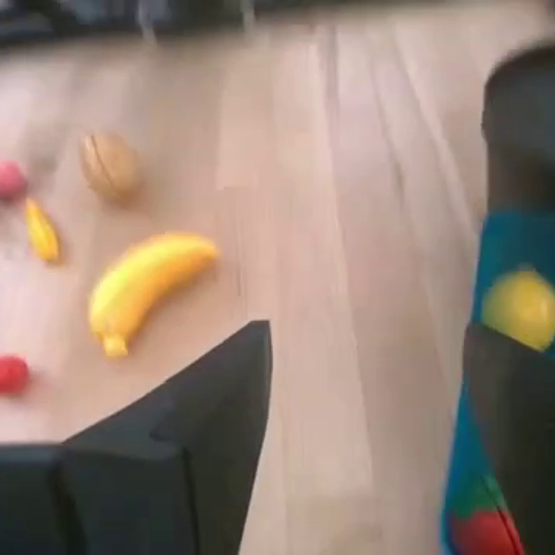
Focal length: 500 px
1. If a tool sweeps the tan potato rightward in the camera image, does the tan potato get closer to the yellow lemon? Answer in JSON.
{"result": "yes"}
2. If the yellow lemon and the tan potato were packed into a tray keeping their left-to-right order from the photo, which end would the tan potato go in, left or right? Answer in JSON.
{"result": "left"}
